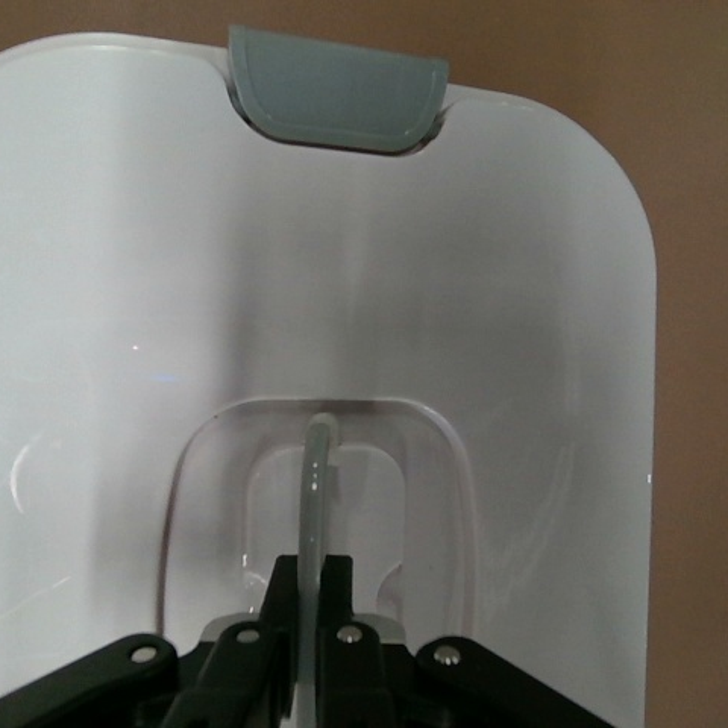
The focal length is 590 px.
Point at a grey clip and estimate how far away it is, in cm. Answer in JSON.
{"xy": [305, 91], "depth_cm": 16.9}
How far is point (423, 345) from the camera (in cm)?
18.9
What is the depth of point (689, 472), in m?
0.39
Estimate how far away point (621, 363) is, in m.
0.20
